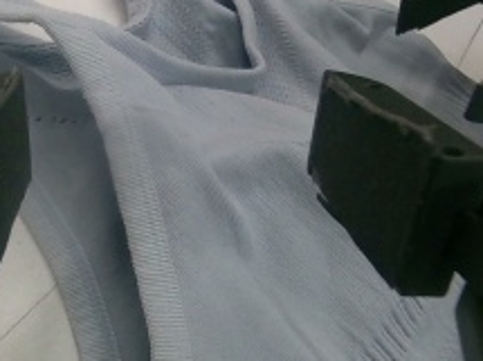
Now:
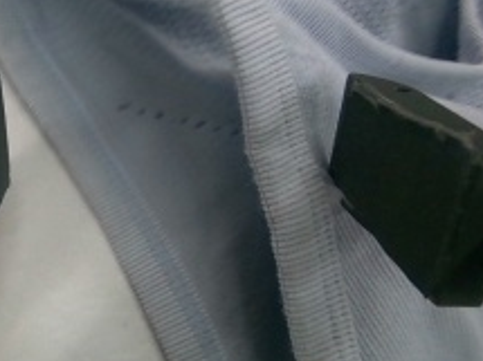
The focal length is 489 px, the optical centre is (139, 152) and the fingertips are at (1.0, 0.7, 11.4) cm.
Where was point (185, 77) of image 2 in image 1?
[56, 95]
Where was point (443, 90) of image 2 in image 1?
[242, 88]
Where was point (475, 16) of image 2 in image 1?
[250, 39]
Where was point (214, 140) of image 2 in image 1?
[80, 133]
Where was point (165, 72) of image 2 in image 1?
[43, 94]
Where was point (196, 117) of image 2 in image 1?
[61, 116]
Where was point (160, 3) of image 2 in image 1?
[38, 52]
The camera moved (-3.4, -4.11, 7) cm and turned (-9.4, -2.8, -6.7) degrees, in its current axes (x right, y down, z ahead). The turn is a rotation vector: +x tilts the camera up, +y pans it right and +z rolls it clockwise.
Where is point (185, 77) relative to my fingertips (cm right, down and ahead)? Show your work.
Match in image 1: (56, 95)
Lens distortion: small
With the camera's turn undone = (56, 95) rotated by (9.4, 2.8, 6.7) degrees = (90, 4)
Disparity in x = 90 − 185 = -95 px
Pixels from centre = 90 − 139 = -49 px
Depth = (focal length × move right − pixels from centre × move ahead) / disparity = (489 × (-3.4) − (-49) × 7) / (-95) = (-1662.6 − (-343)) / (-95) = -1319.6 / (-95) = 13.9 cm
Right of the camera = (x − centre x) × depth / focal length = (185 − 139) × 13.9 / 489 = 1.3 cm
Down from the camera = (y − centre y) × depth / focal length = (77 − 152) × 13.9 / 489 = -2.1 cm
Offset = (right, down, depth) − fingertips = (1.3, -2.1, 13.9) − (1.0, 0.7, 11.4) = (0.3, -2.8, 2.5) cm
Between the fingers? no
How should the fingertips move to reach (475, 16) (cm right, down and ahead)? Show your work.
Match in image 1: (250, 39)
Lens distortion: small
With the camera's turn undone = (250, 39) rotated by (9.4, 2.8, 6.7) degrees = (300, -35)
Disparity in x = 300 − 475 = -175 px
Pixels from centre = 300 − 139 = 161 px
Depth = (focal length × move right − pixels from centre × move ahead) / disparity = (489 × (-3.4) − 161 × 7) / (-175) = (-1662.6 − 1127) / (-175) = -2789.6 / (-175) = 15.9 cm
Right of the camera = (x − centre x) × depth / focal length = (475 − 139) × 15.9 / 489 = 10.9 cm
Down from the camera = (y − centre y) × depth / focal length = (16 − 152) × 15.9 / 489 = -4.4 cm
Offset = (right, down, depth) − fingertips = (10.9, -4.4, 15.9) − (1.0, 0.7, 11.4) = (9.9, -5.1, 4.5) cm
Between the fingers? no
